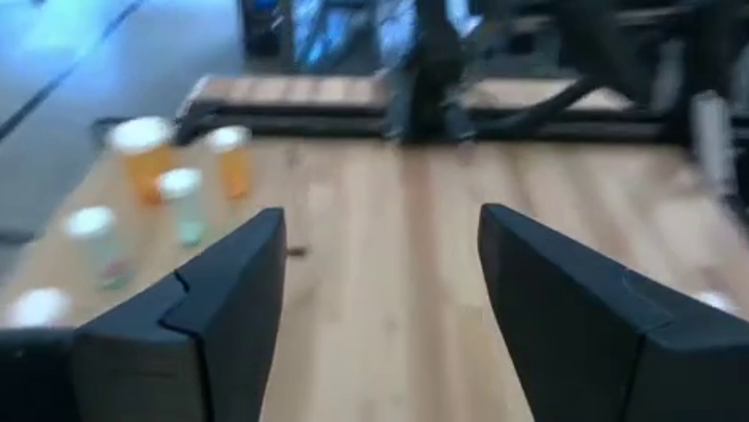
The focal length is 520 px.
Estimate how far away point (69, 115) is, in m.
2.463
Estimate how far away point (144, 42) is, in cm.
311.2
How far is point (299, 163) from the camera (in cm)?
74.3
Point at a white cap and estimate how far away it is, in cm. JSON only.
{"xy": [139, 135], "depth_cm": 43.3}
